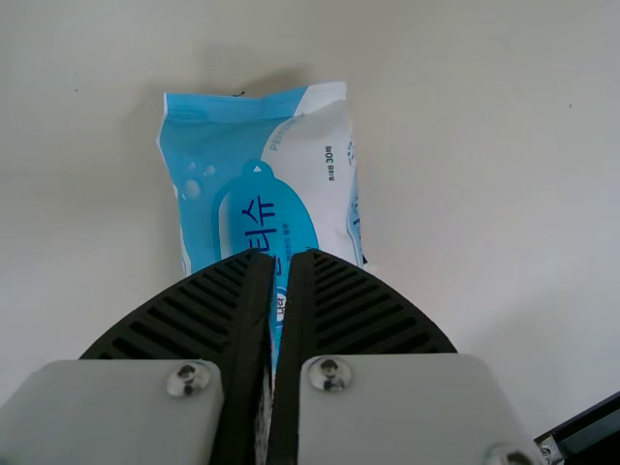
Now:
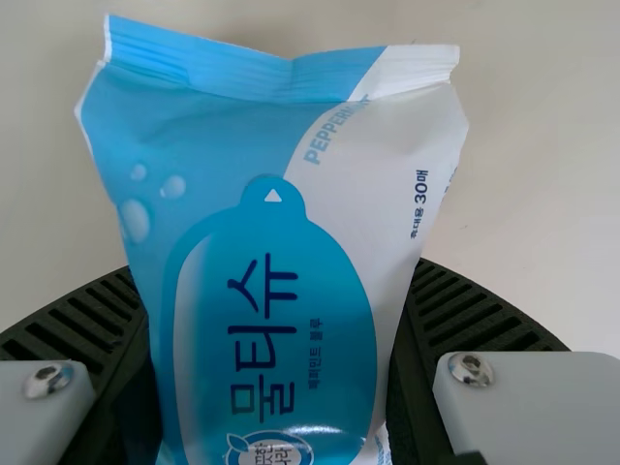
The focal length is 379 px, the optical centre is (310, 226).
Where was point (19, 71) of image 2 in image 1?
[99, 57]
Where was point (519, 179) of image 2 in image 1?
[475, 76]
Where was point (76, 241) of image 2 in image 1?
[153, 168]
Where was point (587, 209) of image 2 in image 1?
[541, 93]
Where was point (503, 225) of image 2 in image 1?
[465, 116]
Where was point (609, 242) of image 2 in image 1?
[565, 119]
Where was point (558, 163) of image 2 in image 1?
[510, 57]
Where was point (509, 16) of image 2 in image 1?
out of view
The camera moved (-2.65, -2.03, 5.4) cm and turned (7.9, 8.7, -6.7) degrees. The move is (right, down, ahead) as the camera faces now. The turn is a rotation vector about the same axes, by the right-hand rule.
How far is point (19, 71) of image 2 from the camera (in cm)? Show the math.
In image 1: (99, 57)
Lens distortion: small
Without the rotation = (99, 57) rotated by (-7.9, -8.7, 6.7) degrees = (51, 76)
Parallax in x = 51 - 19 = 32 px
Pixels from centre = 51 - 310 = -259 px
Depth = (focal length · move right - pixels from centre · move ahead) / parallax = (379 · (-2.65) - (-259) · 5.4) / 32 = (-1004.35 - (-1398.6)) / 32 = 394.25 / 32 = 12.3 cm
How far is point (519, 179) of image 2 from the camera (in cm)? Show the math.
In image 1: (475, 76)
Lens distortion: small
Without the rotation = (475, 76) rotated by (-7.9, -8.7, 6.7) degrees = (417, 155)
Parallax in x = 417 - 519 = -102 px
Pixels from centre = 417 - 310 = 107 px
Depth = (focal length · move right - pixels from centre · move ahead) / parallax = (379 · (-2.65) - 107 · 5.4) / (-102) = (-1004.35 - 577.8) / (-102) = -1582.15 / (-102) = 15.5 cm
